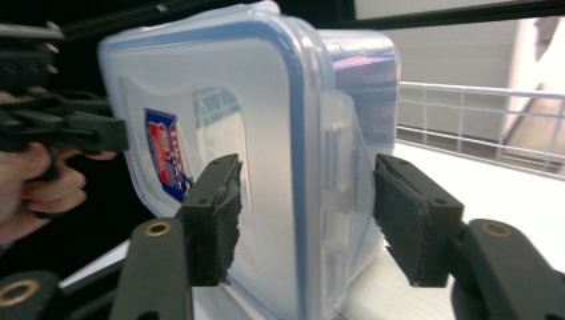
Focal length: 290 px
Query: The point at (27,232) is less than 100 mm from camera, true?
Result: No.
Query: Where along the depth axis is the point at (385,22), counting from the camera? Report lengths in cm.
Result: 97.3 cm.
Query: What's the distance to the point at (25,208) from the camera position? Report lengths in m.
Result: 0.243 m.
